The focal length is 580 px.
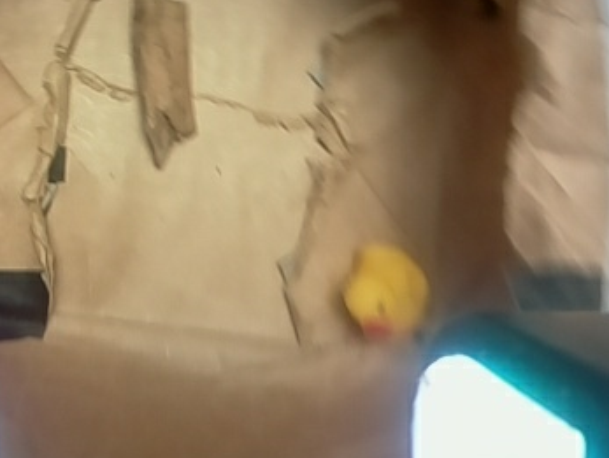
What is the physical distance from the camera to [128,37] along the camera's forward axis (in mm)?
220

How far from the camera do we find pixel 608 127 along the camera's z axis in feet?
0.503

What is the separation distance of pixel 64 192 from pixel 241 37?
97 mm

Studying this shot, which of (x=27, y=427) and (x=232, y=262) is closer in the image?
(x=27, y=427)

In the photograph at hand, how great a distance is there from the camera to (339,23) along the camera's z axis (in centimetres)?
24.3

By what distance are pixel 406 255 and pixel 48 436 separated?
0.154m

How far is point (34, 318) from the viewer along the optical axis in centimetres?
21.5

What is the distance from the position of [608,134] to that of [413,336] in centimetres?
10.6

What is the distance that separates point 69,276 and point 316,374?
106 mm

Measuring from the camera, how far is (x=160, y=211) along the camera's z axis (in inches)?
9.01

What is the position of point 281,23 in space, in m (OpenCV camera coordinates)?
(-0.008, -0.085, 0.238)

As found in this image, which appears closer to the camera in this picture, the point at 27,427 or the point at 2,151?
the point at 27,427

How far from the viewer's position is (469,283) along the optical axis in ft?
0.761

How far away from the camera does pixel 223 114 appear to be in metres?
0.235

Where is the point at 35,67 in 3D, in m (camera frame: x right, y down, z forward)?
(-0.105, -0.063, 0.211)

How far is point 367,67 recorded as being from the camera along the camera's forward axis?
0.806 ft

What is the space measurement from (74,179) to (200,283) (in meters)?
0.066

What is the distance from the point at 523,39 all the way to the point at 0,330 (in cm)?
20.2

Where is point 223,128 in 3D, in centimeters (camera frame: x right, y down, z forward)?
(-3.2, -4.0, 23.5)

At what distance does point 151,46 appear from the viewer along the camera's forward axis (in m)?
0.214

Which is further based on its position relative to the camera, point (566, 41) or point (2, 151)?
point (2, 151)
